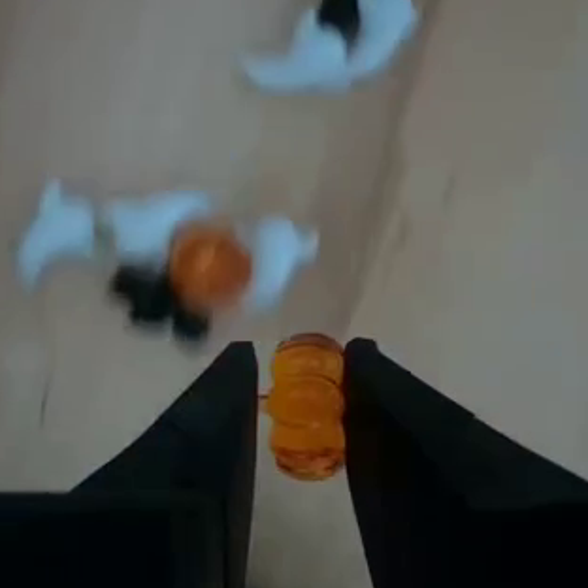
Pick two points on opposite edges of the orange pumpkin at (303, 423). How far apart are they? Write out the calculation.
Actual size: about 2.3 cm
Edge pixels: (302, 334), (305, 479)
Size in pixels = sqrt((305 - 302)^2 + (479 - 334)^2) = 145 px
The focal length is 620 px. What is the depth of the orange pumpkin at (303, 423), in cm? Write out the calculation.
Depth = focal length * actual size / size in pixels = 620 * 2.3 / 145 = 9.8 cm
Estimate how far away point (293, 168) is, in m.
0.198
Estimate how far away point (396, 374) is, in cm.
9.1
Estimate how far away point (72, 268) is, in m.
0.197
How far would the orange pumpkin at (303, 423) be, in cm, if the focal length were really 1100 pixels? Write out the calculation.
Depth = focal length * actual size / size in pixels = 1100 * 2.3 / 145 = 17.4 cm
